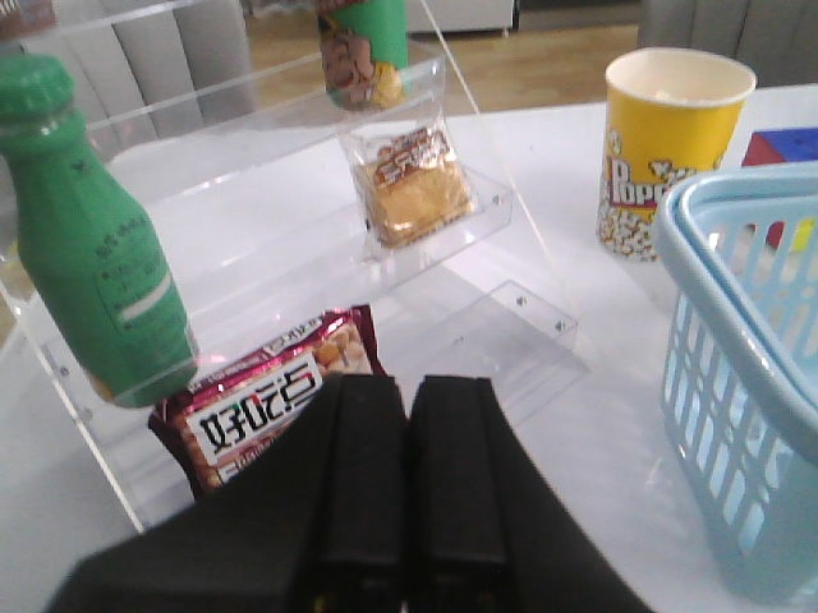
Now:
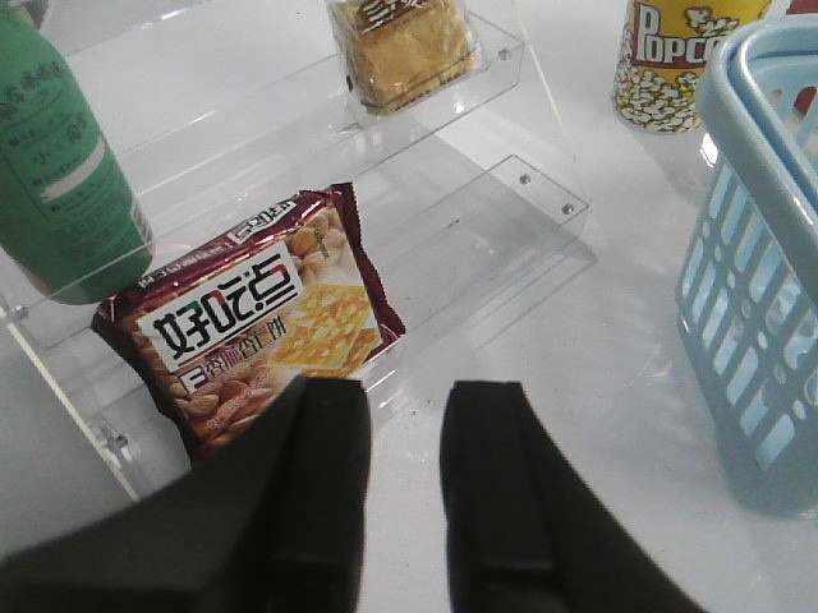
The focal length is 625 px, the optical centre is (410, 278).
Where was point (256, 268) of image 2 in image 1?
[287, 376]
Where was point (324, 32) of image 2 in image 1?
[344, 181]
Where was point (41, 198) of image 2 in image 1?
[119, 319]
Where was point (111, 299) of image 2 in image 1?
[164, 402]
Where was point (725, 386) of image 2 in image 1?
[707, 480]
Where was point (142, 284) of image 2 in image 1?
[191, 389]
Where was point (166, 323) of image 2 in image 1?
[210, 422]
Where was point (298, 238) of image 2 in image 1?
[323, 350]
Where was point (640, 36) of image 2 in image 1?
[615, 183]
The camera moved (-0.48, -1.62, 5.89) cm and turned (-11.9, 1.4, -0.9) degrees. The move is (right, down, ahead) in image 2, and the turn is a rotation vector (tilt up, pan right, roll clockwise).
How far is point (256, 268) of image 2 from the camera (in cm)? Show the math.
Match in image 1: (287, 376)
Lens distortion: small
With the camera's turn undone = (287, 376) rotated by (11.9, -1.4, 0.9) degrees = (272, 243)
Disparity in y = 243 - 268 = -25 px
Pixels from centre = 243 - 278 = -35 px
Depth = (focal length * move down - pixels from centre * move ahead) / disparity = (625 * (-1.62) - (-35) * 5.89) / (-25) = (-1012.5 - (-206.15)) / (-25) = -806.35 / (-25) = 32.3 cm
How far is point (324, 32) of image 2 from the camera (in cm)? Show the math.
Match in image 1: (344, 181)
Lens distortion: small
With the camera's turn undone = (344, 181) rotated by (11.9, -1.4, 0.9) degrees = (327, 40)
Disparity in y = 40 - 32 = 8 px, too small to triangulate
Depth by eye: about 68.3 cm
